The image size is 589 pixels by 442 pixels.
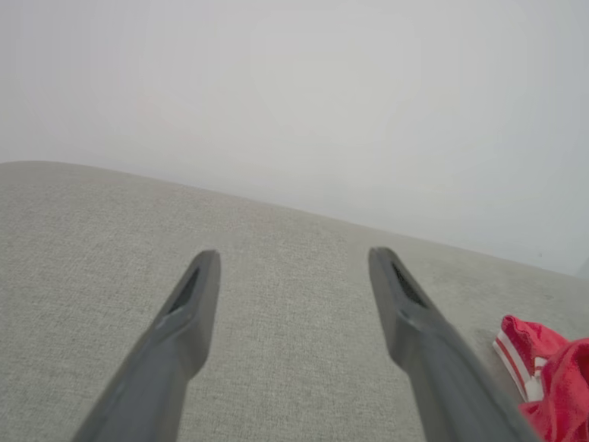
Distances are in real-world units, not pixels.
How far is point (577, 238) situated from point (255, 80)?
70.8cm

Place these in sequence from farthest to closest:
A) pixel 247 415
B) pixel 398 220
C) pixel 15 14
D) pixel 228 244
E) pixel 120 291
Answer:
pixel 398 220, pixel 15 14, pixel 228 244, pixel 120 291, pixel 247 415

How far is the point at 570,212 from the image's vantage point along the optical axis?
0.709 metres

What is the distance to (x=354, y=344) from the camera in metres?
0.287

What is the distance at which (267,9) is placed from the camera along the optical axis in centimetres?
53.5

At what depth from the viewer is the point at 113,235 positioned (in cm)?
34.3

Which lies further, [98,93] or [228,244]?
[98,93]

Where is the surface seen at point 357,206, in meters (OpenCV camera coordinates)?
(0.119, -0.027, 0.683)

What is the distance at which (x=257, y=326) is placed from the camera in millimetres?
280

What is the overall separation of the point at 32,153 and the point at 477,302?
2.293 ft

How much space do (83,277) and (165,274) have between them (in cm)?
6.1

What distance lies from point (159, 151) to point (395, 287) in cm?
60.5

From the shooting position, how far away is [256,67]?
0.570 meters

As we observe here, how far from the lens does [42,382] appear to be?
0.209 meters

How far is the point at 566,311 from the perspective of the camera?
41.2 centimetres

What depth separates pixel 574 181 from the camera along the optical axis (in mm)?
679

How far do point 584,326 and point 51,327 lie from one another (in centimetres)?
50.5

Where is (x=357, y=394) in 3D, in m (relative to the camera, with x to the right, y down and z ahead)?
(0.044, 0.119, 0.249)

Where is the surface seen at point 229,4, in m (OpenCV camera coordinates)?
(-0.092, -0.310, 0.530)

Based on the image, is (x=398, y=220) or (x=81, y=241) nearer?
(x=81, y=241)

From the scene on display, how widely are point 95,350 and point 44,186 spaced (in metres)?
0.260

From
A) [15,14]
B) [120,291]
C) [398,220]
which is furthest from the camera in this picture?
[398,220]

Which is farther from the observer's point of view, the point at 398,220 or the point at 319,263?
the point at 398,220
